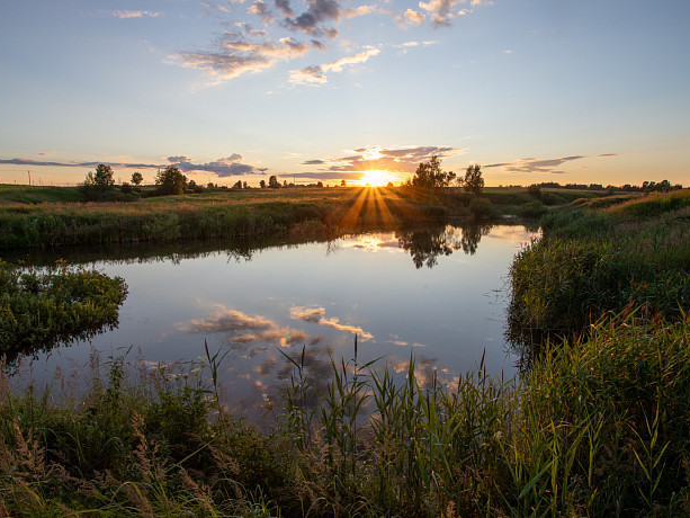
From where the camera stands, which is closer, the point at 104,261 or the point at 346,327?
the point at 346,327

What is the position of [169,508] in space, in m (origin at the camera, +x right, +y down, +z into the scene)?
(-1.13, 1.60, 2.41)

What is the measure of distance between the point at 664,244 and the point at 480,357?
250 inches

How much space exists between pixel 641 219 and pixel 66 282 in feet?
87.6

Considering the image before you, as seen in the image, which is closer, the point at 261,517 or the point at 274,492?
the point at 261,517

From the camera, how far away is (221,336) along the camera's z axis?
29.9 feet

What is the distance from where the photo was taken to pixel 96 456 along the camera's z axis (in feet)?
12.6

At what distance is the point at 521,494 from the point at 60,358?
848 cm

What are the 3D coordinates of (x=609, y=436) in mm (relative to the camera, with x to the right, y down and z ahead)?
(2370, 1594, 3569)

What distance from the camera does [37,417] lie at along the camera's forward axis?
406 centimetres

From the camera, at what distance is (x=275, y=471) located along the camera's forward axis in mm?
3589

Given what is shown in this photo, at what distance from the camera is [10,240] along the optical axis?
19.8 m

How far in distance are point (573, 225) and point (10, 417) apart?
24.5m

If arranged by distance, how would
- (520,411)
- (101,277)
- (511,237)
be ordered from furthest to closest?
(511,237), (101,277), (520,411)

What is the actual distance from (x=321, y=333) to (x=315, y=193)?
70.8m

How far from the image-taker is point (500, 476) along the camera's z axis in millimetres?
3318

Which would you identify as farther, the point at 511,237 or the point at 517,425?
the point at 511,237

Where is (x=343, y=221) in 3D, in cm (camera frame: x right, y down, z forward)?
(-19, -396, 4020)

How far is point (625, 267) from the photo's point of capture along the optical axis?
927cm

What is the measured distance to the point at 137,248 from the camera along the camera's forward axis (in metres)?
22.3

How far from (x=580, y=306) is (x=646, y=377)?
237 inches

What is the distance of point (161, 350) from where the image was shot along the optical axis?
8.15 metres

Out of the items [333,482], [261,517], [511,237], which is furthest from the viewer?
[511,237]
